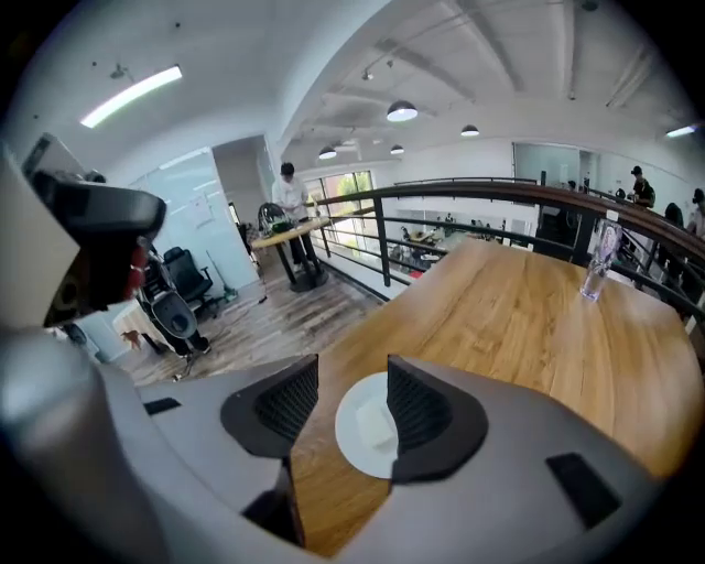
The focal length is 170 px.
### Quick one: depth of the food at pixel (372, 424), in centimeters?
18.8

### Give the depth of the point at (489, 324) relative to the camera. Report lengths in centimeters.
27.8

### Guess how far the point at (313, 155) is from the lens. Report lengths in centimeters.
457.2

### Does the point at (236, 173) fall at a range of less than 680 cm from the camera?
yes

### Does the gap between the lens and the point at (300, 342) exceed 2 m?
no

